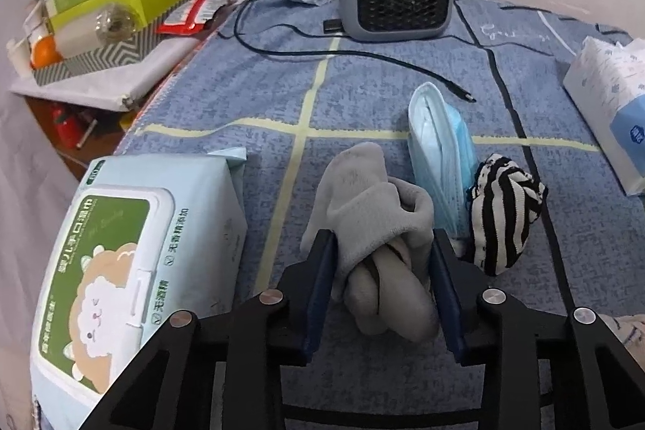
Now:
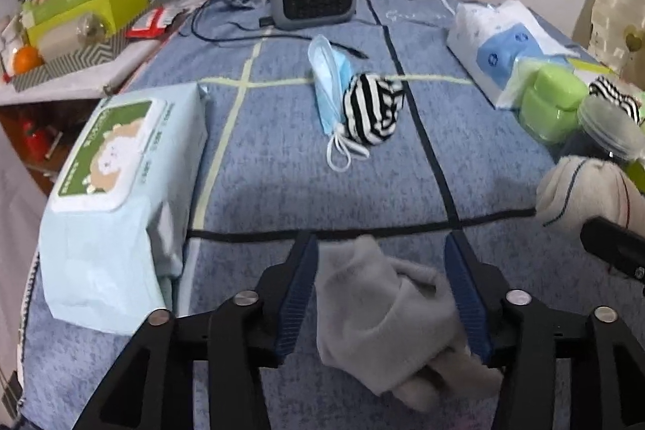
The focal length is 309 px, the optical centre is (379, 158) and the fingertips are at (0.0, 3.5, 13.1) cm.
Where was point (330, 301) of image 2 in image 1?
out of view
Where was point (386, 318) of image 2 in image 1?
out of view
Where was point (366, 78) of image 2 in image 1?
[508, 179]
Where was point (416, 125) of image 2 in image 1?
[546, 230]
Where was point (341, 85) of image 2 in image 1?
[460, 171]
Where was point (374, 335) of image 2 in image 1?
out of view
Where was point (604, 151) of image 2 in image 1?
out of view
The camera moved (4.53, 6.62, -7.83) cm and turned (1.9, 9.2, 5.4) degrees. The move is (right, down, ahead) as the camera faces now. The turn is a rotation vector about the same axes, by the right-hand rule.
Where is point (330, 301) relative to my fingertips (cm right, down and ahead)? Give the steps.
In image 1: out of view, so can't triangulate
Depth: about 12.9 cm
Right of the camera: about -2.2 cm
Down from the camera: about 6.5 cm
From the fingertips = (right, down, depth) - fingertips = (-2.2, 6.5, 12.9) - (0.0, 3.5, 13.1) = (-2.2, 3.0, -0.2) cm
Would the fingertips close on that exact spot? no
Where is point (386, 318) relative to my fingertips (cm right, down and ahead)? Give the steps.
In image 1: out of view, so can't triangulate
Depth: about 11.6 cm
Right of the camera: about 0.3 cm
Down from the camera: about 6.6 cm
From the fingertips = (right, down, depth) - fingertips = (0.3, 6.6, 11.6) - (0.0, 3.5, 13.1) = (0.3, 3.1, -1.5) cm
Would the fingertips close on that exact spot? no
